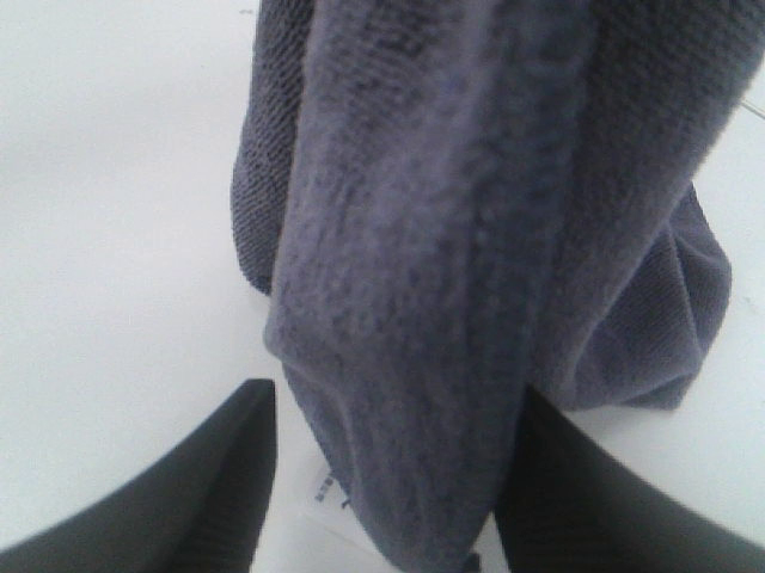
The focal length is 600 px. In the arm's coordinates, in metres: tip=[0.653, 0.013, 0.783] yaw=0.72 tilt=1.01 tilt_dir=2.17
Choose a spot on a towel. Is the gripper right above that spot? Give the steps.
Towel: at (471, 227)
Going straight down, the gripper lands at: (383, 421)
Error right in the picture ≈ 0.000 m
Error up in the picture ≈ 0.004 m
Picture right, in the arm's axes = (cos(yaw), sin(yaw)) = (cos(0.72), sin(0.72)) = (0.752, 0.659)
Picture up, in the arm's axes = (-sin(yaw), cos(yaw)) = (-0.659, 0.752)
Move = error right × picture right + error up × picture up = 0.000 × (0.752, 0.659) + 0.004 × (-0.659, 0.752) = (-0.003, 0.003) m
Target = tip + move = (0.653, 0.013) + (-0.003, 0.003) = (0.650, 0.016) m
Length of the move = √((-0.003)² + 0.003²) = 0.004 m
Lined up (within 0.02 m)? 0.004 < 0.02, so yes
